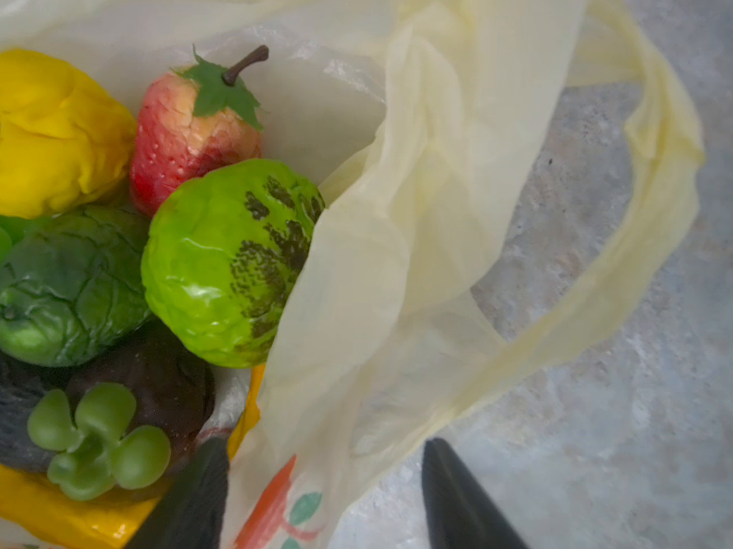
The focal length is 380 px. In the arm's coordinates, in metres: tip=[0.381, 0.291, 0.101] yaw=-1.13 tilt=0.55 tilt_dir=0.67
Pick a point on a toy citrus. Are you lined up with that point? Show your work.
Toy citrus: at (34, 134)
Spot straight below the gripper: (358, 372)
Offset right in the image ≈ -0.108 m
Offset up in the image ≈ 0.088 m
Image right, in the arm's axes = (cos(yaw), sin(yaw)) = (cos(-1.13), sin(-1.13)) = (0.427, -0.904)
Image up, in the arm's axes = (-sin(yaw), cos(yaw)) = (0.904, 0.427)
Move = offset right × image right + offset up × image up = -0.108 × (0.427, -0.904) + 0.088 × (0.904, 0.427) = (0.033, 0.135) m
New position = tip + move = (0.381, 0.291) + (0.033, 0.135) = (0.414, 0.426) m
Distance to move = √(0.033² + 0.135²) = 0.139 m
Lined up (within 0.02 m)? 0.139 ≥ 0.02, so no
